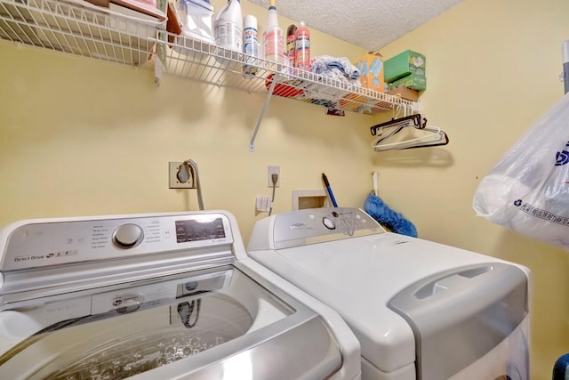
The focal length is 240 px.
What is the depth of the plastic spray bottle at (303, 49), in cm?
118.5
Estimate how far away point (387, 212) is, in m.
1.558
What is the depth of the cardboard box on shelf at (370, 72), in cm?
142.9
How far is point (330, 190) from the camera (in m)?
1.529
